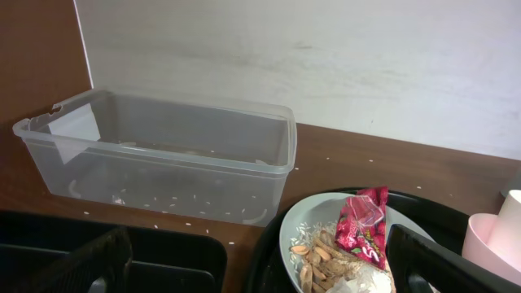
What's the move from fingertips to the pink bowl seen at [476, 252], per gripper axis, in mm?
221 millimeters to the right, 143 millimeters down and 123 millimeters forward, gripper frame.
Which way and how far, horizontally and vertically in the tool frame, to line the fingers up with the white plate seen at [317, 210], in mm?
Aligning the claw with the white plate seen at [317, 210] in the gripper frame takes 75 millimeters to the right and 155 millimeters down.
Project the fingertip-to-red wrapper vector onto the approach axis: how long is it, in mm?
The red wrapper: 154 millimeters.
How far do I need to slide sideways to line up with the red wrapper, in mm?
My estimate is 112 millimeters to the right.
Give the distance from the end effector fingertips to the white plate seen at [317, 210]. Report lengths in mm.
About 267 millimeters from the white plate.
